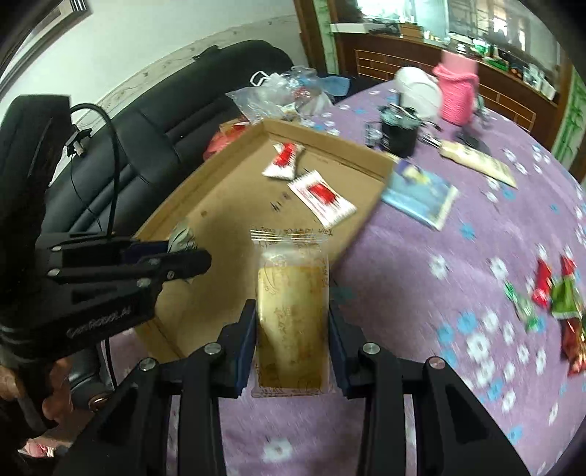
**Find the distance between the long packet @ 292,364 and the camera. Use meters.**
Close to 0.10 meters.

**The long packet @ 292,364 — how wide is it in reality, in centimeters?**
About 3 centimeters.

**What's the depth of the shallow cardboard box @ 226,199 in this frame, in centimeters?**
I'd estimate 27 centimeters.

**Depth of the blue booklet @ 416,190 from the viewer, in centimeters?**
It's 22 centimeters away.

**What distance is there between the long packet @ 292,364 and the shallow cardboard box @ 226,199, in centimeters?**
I get 22 centimeters.

